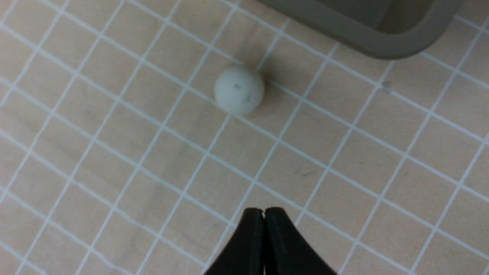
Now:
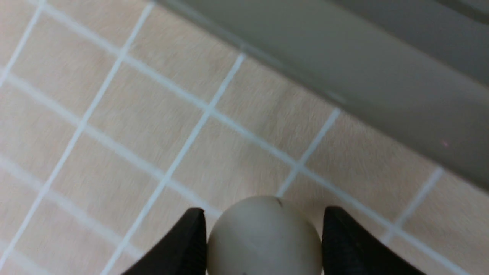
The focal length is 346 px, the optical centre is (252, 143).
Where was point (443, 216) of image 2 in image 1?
[321, 90]
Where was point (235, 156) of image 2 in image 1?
[220, 70]
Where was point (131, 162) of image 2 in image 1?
[166, 79]
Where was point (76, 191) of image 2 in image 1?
[136, 97]
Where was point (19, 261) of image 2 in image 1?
[103, 139]
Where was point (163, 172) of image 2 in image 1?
[183, 82]
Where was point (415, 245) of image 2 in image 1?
[310, 105]
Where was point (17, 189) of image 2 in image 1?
[102, 99]
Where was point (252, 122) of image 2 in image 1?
[228, 52]
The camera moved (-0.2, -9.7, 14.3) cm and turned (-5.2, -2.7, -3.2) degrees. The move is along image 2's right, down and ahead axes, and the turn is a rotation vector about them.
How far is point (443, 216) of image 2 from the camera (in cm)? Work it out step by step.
In image 1: (321, 90)
Lens distortion: small
With the camera's turn undone = (321, 90) rotated by (5.2, 2.7, 3.2) degrees = (343, 61)
Shift in y = 61 - 216 = -155 px
Pixels from centre = 61 - 143 = -82 px
Depth = (focal length · move down - pixels from centre · move ahead) / shift = (346 · (-9.7) - (-82) · 14.3) / (-155) = (-3356.2 - (-1172.6)) / (-155) = -2183.6 / (-155) = 14.1 cm
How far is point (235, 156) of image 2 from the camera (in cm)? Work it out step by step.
In image 1: (220, 70)
Lens distortion: small
With the camera's turn undone = (220, 70) rotated by (5.2, 2.7, 3.2) degrees = (241, 35)
Shift in y = 35 - 156 = -121 px
Pixels from centre = 35 - 143 = -108 px
Depth = (focal length · move down - pixels from centre · move ahead) / shift = (346 · (-9.7) - (-108) · 14.3) / (-121) = (-3356.2 - (-1544.4)) / (-121) = -1811.8 / (-121) = 15.0 cm
